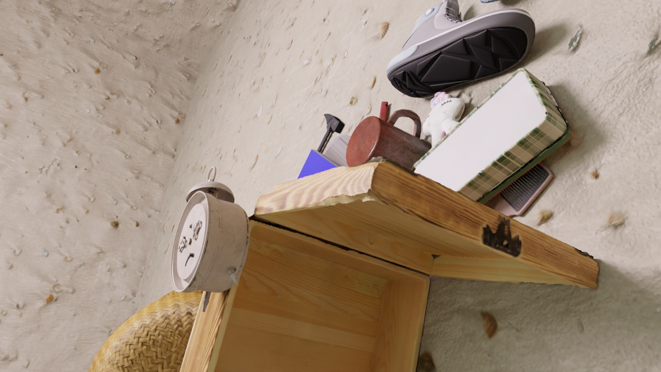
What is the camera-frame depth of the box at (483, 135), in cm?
58.9
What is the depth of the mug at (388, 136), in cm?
73.6
